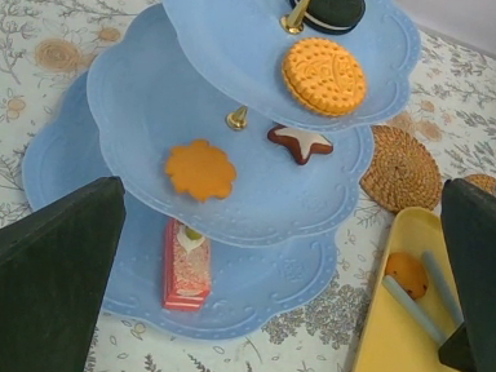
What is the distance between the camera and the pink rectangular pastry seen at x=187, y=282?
Roughly 0.376 metres.
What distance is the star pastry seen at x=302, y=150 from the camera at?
Roughly 0.391 metres.
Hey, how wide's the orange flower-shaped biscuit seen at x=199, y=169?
Roughly 0.041 metres.
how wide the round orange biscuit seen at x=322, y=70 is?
Roughly 0.046 metres.
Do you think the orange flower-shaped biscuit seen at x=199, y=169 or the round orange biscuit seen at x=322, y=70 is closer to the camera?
The round orange biscuit.
